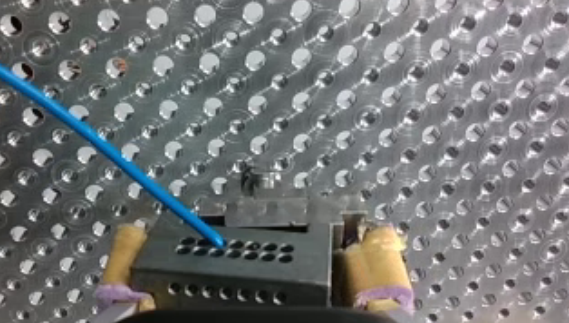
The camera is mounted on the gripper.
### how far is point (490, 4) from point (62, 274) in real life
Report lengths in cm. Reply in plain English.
Point (62, 274) and point (490, 4) are 23.6 centimetres apart.

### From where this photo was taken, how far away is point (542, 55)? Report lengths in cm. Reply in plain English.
Measured from the camera, point (542, 55) is 24.7 centimetres away.

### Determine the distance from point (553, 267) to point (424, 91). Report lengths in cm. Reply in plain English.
The 3D distance between point (553, 267) and point (424, 91) comes to 12.7 centimetres.

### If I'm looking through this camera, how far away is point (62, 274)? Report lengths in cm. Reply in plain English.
Point (62, 274) is at a depth of 27.0 centimetres.

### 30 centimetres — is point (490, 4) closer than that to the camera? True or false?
True.

